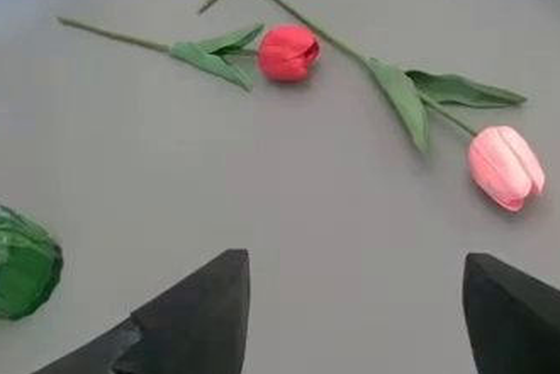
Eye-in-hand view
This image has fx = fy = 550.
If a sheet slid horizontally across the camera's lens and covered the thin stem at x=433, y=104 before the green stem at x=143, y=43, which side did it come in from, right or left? right
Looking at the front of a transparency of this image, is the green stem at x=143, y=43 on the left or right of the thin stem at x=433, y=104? left
